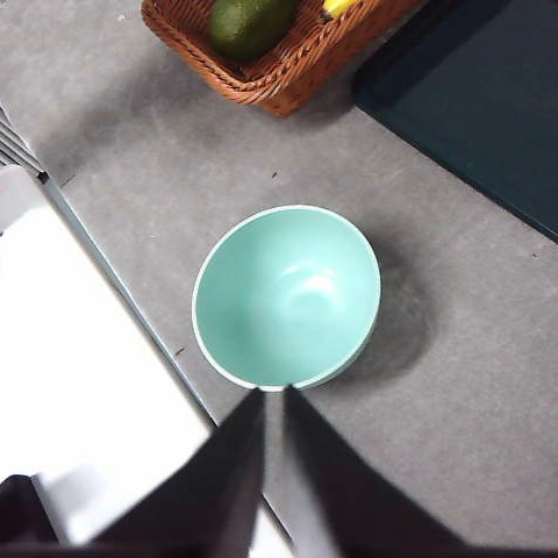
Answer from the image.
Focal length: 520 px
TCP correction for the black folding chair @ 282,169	no black folding chair in this image
